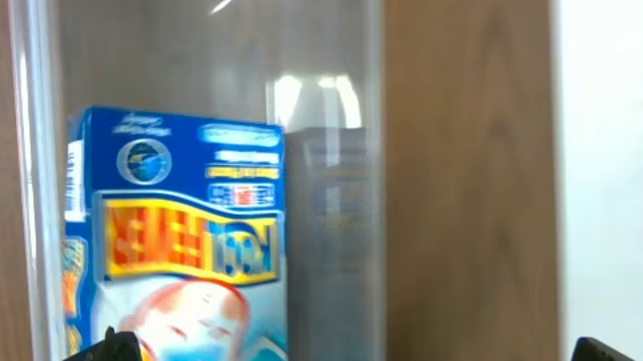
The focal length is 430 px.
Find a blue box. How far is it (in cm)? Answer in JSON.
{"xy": [176, 279], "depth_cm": 21.0}
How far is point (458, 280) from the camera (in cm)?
39.1
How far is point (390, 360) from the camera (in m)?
0.348
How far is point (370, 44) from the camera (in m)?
0.321
